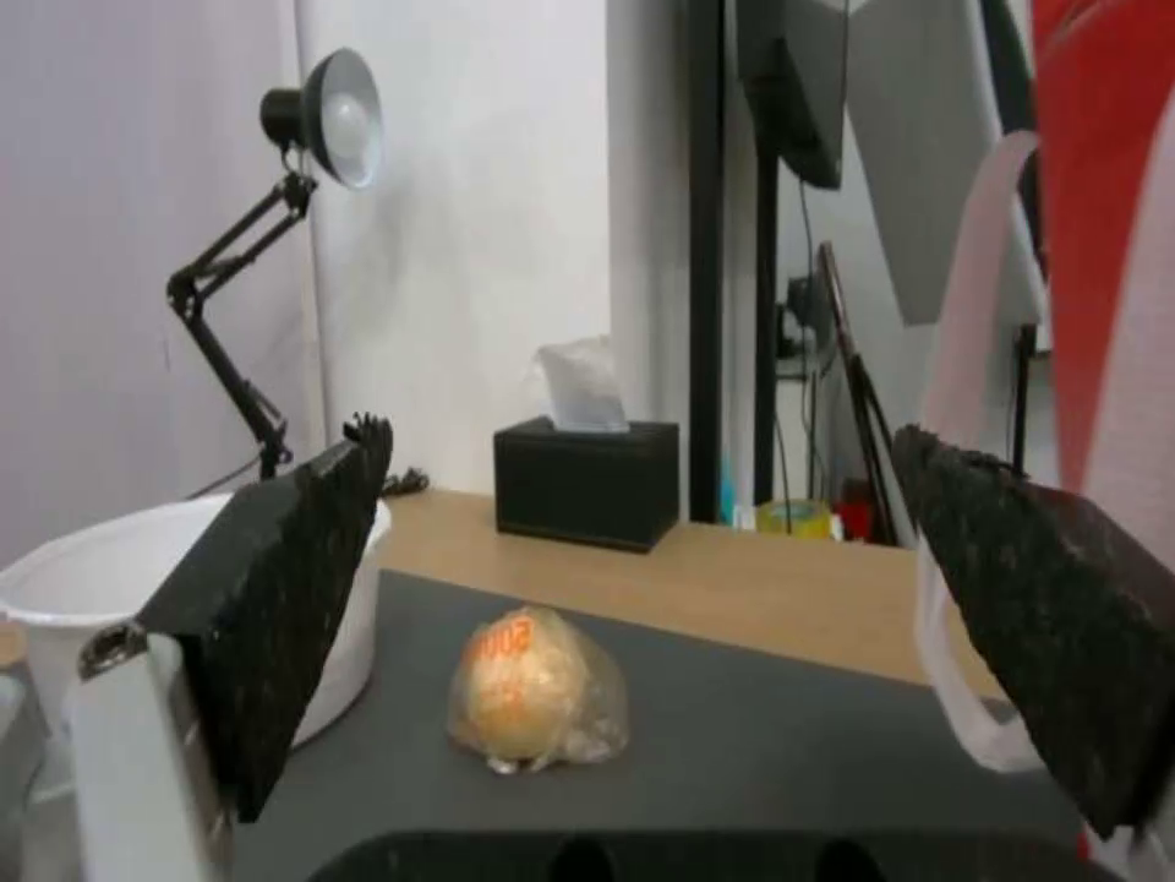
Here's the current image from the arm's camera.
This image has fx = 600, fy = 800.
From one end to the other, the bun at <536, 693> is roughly 11.1 centimetres.
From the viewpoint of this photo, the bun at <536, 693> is 35.5 centimetres away.
